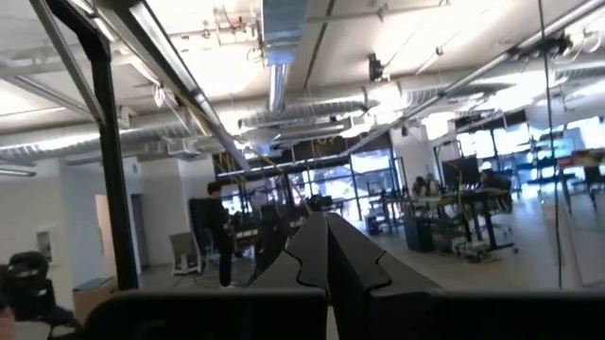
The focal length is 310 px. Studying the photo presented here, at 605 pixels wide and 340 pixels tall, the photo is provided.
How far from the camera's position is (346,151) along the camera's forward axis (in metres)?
5.582

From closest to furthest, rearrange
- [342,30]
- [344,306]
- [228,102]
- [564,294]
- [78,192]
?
[564,294] → [344,306] → [342,30] → [228,102] → [78,192]

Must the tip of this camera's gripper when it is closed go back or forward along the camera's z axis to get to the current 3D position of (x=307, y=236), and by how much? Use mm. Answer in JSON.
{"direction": "back", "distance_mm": 24}

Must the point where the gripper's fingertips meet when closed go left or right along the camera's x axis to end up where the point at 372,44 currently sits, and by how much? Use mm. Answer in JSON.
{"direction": "right", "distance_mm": 881}

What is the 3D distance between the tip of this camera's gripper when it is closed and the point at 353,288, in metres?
0.039

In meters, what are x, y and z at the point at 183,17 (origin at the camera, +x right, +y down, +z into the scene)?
(-1.002, -1.334, 2.629)

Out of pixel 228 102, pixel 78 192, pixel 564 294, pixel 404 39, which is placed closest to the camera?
pixel 564 294

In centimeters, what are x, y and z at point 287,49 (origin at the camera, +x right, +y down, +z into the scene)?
(-11.8, -114.7, 286.6)

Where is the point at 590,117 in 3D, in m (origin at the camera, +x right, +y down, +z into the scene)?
(4.380, -0.831, 4.615)

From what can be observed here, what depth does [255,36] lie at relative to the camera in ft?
9.442

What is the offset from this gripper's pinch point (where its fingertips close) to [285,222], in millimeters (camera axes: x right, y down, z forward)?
(-43, 94, 585)

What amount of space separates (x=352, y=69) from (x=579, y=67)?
143.56 inches

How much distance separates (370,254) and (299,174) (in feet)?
17.963

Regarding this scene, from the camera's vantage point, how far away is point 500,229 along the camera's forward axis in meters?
4.726

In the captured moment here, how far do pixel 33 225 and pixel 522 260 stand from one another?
6714mm

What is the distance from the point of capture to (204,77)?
11.951 feet

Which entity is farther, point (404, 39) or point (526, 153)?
point (526, 153)

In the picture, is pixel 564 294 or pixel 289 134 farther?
pixel 289 134

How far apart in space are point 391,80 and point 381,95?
0.292m

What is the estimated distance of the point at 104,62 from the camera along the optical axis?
77.2 cm

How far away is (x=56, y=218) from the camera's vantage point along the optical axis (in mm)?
4651

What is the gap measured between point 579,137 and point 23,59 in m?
6.970

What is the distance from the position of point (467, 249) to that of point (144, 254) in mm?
5003

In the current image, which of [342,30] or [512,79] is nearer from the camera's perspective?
[342,30]

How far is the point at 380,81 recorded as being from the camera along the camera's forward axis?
486.7 cm

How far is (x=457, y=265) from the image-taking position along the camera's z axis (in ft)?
13.189

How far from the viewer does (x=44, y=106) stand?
3793 millimetres
